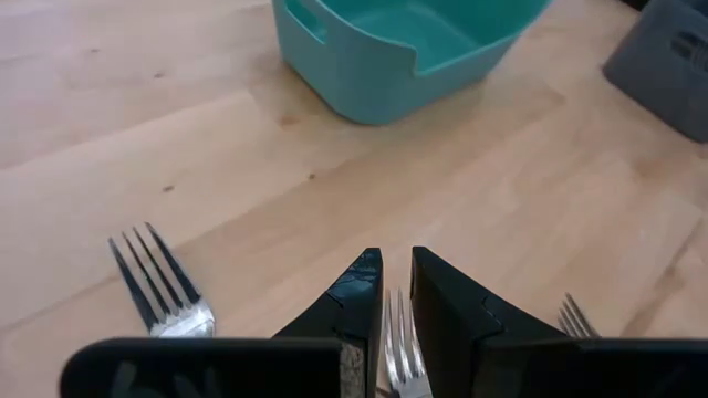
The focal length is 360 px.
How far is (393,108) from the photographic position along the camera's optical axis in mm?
248

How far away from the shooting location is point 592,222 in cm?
25.5

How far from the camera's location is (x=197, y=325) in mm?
165

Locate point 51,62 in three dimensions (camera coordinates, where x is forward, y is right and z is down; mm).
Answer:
(238, -204, -94)

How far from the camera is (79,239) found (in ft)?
0.582

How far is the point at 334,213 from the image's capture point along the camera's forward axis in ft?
0.711

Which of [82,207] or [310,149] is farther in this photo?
[310,149]

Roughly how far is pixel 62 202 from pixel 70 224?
0.050 ft

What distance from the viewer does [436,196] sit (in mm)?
240

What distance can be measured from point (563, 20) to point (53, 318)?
1.771ft

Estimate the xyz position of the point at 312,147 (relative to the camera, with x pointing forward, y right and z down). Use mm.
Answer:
(242, -30, -37)

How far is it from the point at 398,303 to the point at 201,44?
24.4 cm

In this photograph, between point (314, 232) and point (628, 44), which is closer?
point (314, 232)

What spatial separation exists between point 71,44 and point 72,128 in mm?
83

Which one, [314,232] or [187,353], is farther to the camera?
[314,232]

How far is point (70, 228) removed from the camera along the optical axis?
0.180 metres

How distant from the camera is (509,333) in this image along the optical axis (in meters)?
0.057
